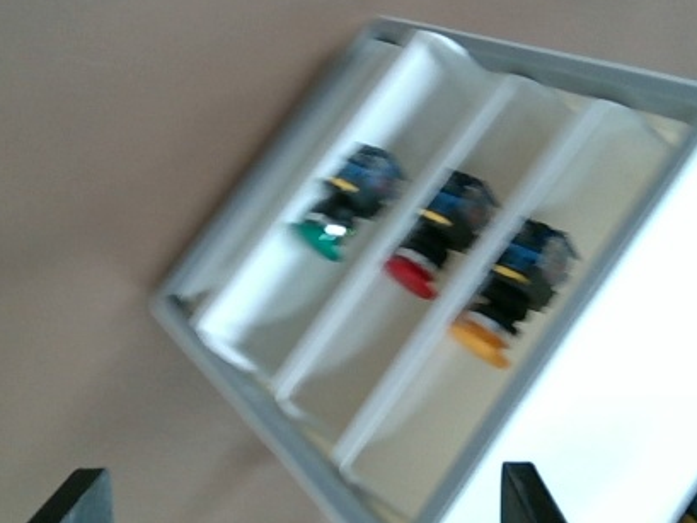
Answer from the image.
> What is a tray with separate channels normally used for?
It is used to hold small parts and keep them sorted.
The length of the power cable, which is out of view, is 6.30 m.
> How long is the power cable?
The power cable is 6.30 m long.
> At what distance from the camera does the button near (486, 336) appear in meters?
The button near (486, 336) sits about 0.354 m away.
> What's the distance to the spot at pixel (270, 406) from the camera position in meters?
Roughly 0.395 m.
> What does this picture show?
A grey-framed tray with white, curved channels holds three dark parts with green, red and orange round ends, seen above a plain brownish surface.
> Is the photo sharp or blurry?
The photo is blurry.
